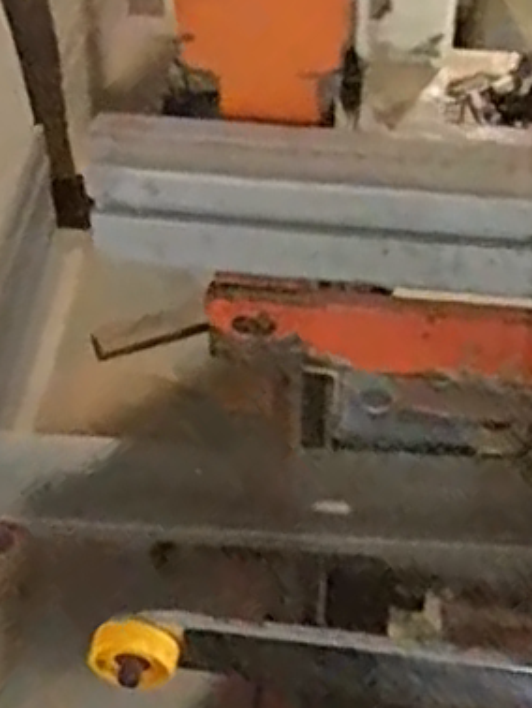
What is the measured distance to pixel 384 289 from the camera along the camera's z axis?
1.976 feet

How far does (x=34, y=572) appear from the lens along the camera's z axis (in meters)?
1.755

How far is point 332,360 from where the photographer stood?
63.7cm

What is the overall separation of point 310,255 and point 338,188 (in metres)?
0.049

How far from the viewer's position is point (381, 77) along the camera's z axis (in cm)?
60.3

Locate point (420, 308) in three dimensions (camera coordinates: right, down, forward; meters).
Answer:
(0.080, -0.024, 0.607)

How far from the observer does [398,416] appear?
68.0cm

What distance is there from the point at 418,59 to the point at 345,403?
0.197m

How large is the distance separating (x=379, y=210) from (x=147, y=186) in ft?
0.374

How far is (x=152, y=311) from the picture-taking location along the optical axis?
214.8cm

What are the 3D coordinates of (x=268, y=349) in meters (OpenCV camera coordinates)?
(0.001, -0.002, 0.637)

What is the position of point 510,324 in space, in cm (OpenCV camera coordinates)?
(12.5, -1.5, 60.2)

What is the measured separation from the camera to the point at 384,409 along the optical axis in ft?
2.218

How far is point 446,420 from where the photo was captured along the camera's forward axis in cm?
67.8

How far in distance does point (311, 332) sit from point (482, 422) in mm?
122

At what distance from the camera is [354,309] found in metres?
0.615
